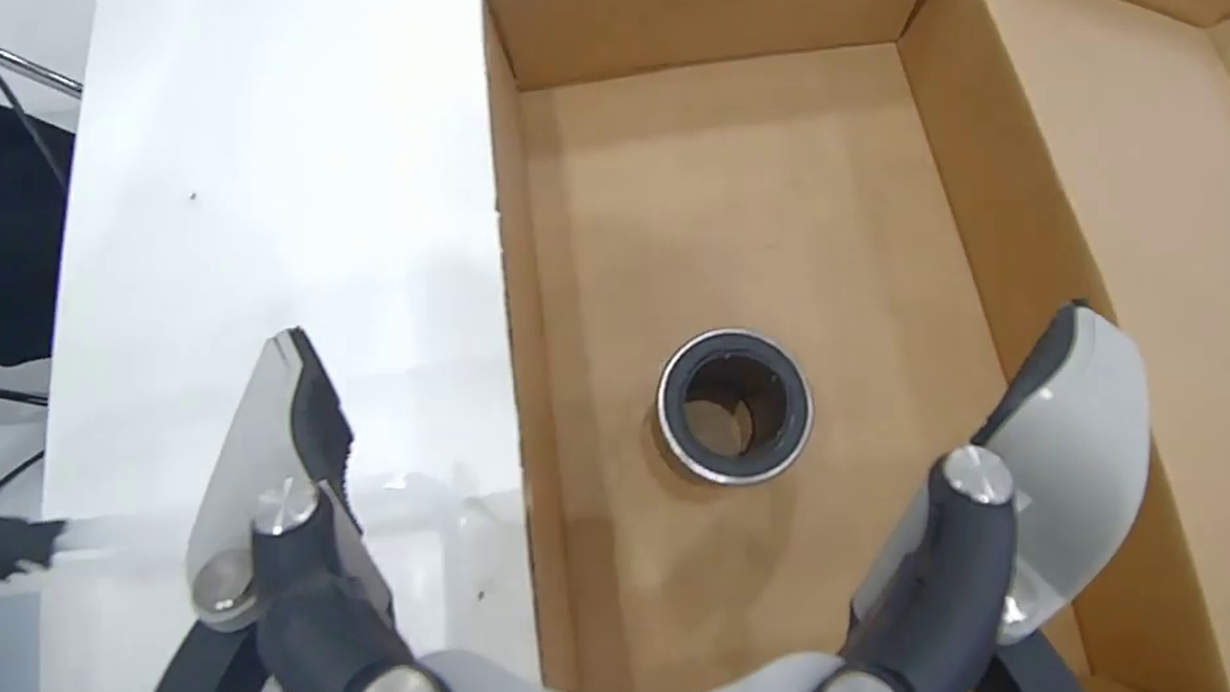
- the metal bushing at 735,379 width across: 2.0 inches.
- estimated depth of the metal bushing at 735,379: 9.0 inches.
